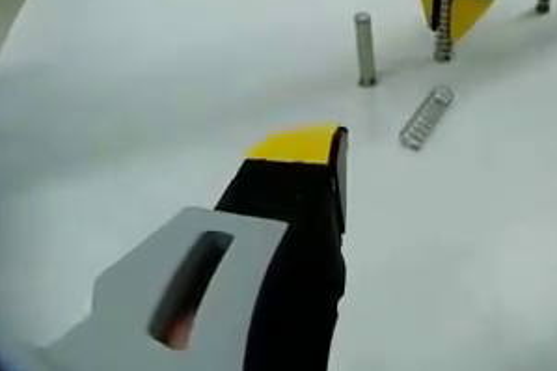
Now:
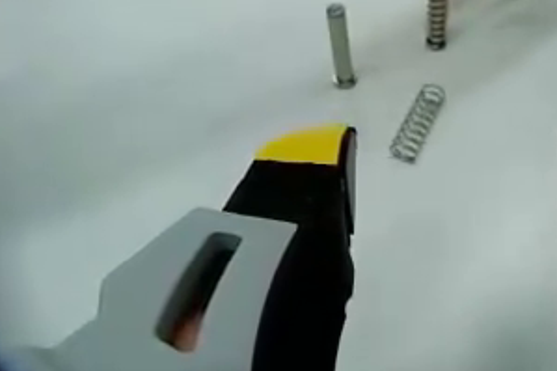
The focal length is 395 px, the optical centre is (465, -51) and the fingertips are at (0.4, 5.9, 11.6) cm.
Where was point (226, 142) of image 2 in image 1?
[255, 127]
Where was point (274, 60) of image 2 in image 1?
[305, 60]
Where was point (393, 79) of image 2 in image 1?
[410, 82]
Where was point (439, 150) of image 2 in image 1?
[447, 149]
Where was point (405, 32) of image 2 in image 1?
[422, 42]
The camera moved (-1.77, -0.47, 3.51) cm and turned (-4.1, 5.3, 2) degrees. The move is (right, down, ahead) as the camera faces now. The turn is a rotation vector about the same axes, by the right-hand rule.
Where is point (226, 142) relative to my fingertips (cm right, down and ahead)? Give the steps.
In image 1: (255, 127)
Lens distortion: too large to triangulate
Depth by eye ≈ 18.0 cm
Right of the camera ≈ -14.0 cm
Down from the camera ≈ 11.3 cm
Offset = (right, down, depth) − fingertips = (-14.0, 11.3, 18.0) − (0.4, 5.9, 11.6) = (-14.4, 5.4, 6.4) cm
Between the fingers? no
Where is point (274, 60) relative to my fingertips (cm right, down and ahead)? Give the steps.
In image 1: (305, 60)
Lens distortion: large, but it has little effect on this depth
Corrected for the turn = (305, 60) rotated by (4.1, -5.3, -2) degrees = (268, 40)
Disparity in y = 40 − 60 = -20 px
Pixels from centre = 40 − (-51) = 91 px
Depth = (focal length × move down − pixels from centre × move ahead) / disparity = (395 × (-0.47) − 91 × 3.51) / (-20) = (-185.65 − 319.41) / (-20) = -505.06 / (-20) = 25.3 cm
Right of the camera ≈ -13.8 cm
Down from the camera ≈ 8.0 cm
Offset = (right, down, depth) − fingertips = (-13.8, 8.0, 25.3) − (0.4, 5.9, 11.6) = (-14.2, 2.1, 13.7) cm
Between the fingers? no
